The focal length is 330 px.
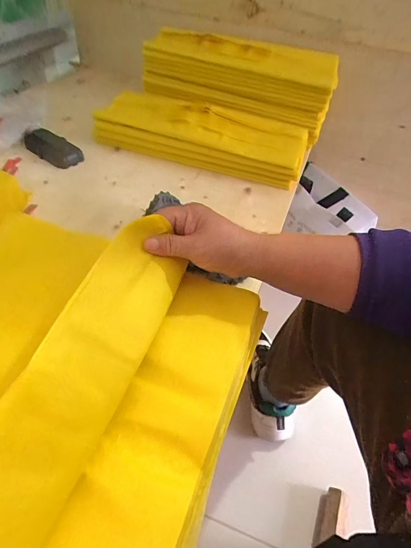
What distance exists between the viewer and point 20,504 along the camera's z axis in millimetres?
194

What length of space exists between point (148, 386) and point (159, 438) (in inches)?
1.75

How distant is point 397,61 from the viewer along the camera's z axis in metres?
0.674

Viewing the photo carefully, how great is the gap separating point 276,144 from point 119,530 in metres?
0.559

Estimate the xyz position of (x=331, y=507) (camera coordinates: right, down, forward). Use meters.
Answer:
(0.229, 0.425, 0.607)

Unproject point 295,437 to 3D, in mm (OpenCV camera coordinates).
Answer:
(184, 335, 683)

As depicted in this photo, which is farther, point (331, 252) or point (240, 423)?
point (240, 423)

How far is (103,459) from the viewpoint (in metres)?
0.245

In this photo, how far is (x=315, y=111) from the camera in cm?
65.9

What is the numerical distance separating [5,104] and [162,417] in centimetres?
67.5

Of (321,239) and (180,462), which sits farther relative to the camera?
(321,239)

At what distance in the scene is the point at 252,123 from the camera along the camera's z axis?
61.5 cm

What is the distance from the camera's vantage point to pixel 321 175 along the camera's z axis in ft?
2.846

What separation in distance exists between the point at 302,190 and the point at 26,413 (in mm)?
724

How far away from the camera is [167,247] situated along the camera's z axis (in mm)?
322

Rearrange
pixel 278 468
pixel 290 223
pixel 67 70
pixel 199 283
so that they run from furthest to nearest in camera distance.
pixel 67 70
pixel 290 223
pixel 278 468
pixel 199 283

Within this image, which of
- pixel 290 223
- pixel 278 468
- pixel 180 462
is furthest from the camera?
pixel 290 223

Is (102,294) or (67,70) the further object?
(67,70)

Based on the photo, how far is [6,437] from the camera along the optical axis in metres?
0.193

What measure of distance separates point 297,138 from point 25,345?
0.540m

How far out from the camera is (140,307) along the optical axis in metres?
0.299

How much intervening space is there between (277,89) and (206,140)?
0.214m

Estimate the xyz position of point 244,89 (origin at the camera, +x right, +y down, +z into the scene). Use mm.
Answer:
(77, -366, 663)
